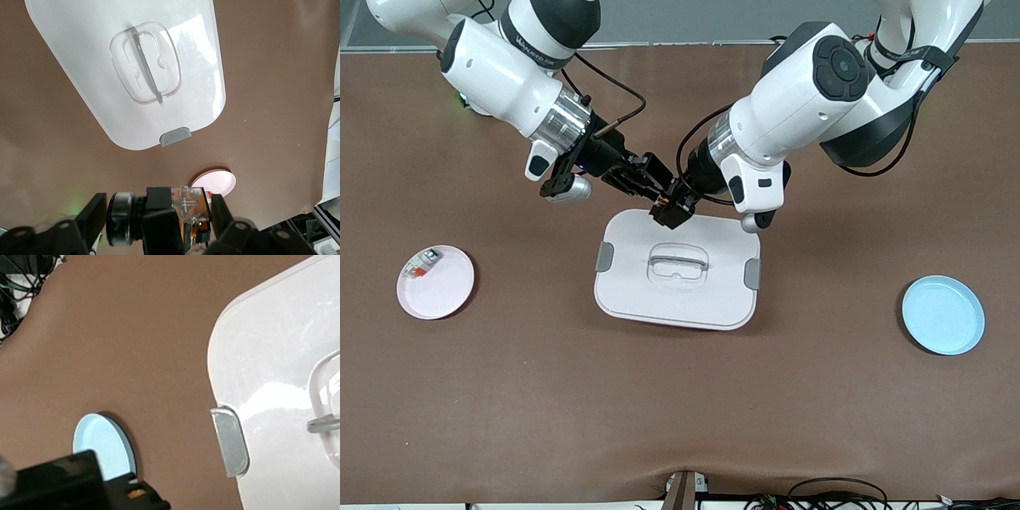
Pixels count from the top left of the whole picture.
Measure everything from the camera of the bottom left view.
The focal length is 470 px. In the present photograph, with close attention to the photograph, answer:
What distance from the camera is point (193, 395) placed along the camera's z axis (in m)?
0.676

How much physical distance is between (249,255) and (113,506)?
0.489 m

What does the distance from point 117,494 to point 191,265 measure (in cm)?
54.0

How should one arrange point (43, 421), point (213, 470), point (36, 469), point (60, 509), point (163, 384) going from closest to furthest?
point (60, 509) → point (36, 469) → point (213, 470) → point (163, 384) → point (43, 421)

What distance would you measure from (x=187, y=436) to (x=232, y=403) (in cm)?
28.5

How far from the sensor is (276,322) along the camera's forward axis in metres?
0.377

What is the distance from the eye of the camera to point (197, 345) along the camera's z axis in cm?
66.1

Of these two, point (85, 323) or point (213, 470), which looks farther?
point (85, 323)

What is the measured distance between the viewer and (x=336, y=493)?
35.6 cm

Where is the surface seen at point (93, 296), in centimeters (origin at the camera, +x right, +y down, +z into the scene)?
(-13.7, -15.0, 83.8)

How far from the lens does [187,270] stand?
2.153 feet

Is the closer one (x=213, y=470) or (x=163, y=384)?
(x=213, y=470)

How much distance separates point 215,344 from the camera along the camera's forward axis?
0.424 metres

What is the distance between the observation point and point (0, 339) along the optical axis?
1116mm

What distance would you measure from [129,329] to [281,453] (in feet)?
1.441

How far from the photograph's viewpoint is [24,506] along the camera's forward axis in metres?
0.166

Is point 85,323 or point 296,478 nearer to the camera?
point 296,478

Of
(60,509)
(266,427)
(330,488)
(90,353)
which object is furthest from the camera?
(90,353)

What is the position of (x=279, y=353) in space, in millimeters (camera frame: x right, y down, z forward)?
(87, -22, 378)

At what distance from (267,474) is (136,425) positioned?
1.347 ft

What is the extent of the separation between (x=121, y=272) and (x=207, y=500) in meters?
0.383

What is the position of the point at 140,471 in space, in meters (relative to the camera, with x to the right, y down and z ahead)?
(-0.051, 0.153, 0.795)

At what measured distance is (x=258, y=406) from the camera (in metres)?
0.399
